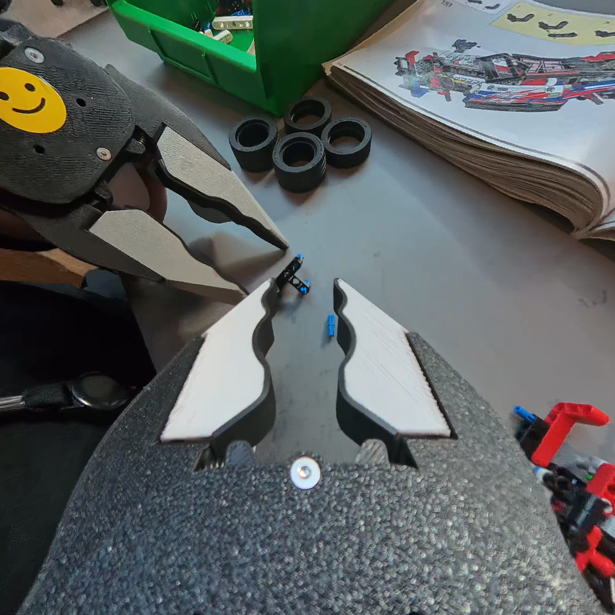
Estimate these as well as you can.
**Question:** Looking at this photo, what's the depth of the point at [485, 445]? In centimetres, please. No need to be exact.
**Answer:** Its depth is about 6 centimetres.

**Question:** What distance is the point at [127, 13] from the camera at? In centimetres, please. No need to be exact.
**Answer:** Around 24 centimetres.

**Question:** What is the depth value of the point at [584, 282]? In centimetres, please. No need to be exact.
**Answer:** I'd estimate 17 centimetres.

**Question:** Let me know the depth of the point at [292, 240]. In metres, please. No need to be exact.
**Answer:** It's about 0.21 metres away.

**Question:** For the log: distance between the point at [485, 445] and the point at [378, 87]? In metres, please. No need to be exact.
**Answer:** Best guess: 0.26 metres.

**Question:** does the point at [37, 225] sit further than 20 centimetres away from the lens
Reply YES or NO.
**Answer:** NO

